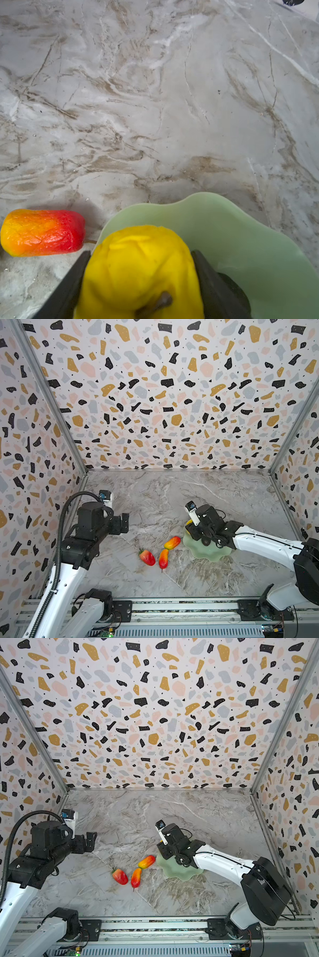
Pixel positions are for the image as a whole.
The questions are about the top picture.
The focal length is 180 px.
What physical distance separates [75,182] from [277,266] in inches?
8.10

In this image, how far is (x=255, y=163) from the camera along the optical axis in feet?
0.791

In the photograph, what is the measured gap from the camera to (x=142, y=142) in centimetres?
22.7

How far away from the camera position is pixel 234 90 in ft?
0.886

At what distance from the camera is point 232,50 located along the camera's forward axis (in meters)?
0.292

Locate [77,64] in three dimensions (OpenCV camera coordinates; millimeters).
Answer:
(-120, -129, 246)

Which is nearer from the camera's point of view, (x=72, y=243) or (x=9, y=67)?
(x=72, y=243)

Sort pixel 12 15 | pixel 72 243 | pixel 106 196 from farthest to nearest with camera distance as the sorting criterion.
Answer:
pixel 12 15 > pixel 106 196 > pixel 72 243

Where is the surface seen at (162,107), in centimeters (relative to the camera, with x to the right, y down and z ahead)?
(0.3, -6.6, 24.6)

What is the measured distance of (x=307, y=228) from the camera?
0.743ft

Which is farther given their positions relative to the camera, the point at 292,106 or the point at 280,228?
the point at 292,106

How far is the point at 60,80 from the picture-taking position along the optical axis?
23.6 centimetres

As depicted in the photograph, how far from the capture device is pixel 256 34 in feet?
1.013

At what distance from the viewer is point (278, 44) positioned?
30.9 centimetres

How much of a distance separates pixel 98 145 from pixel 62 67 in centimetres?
12.6

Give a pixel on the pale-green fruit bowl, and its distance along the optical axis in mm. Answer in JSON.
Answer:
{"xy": [249, 235], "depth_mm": 157}

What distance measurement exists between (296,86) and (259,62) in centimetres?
6.3

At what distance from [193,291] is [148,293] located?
0.064 ft

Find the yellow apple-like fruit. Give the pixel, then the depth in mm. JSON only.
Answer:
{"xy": [138, 271], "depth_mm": 77}
